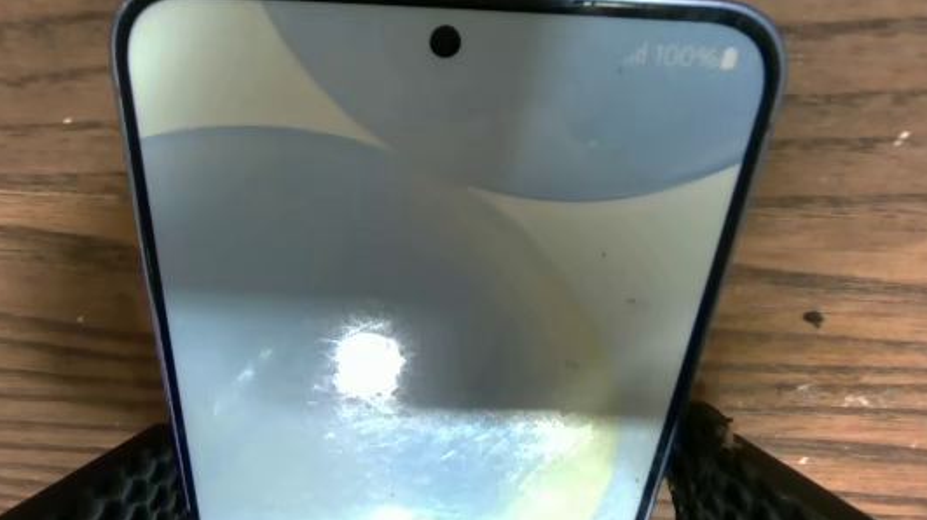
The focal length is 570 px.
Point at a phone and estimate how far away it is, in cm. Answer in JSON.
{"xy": [444, 161], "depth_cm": 6.8}
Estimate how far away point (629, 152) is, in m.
0.067
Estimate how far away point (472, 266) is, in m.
0.074
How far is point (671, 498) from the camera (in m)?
0.101
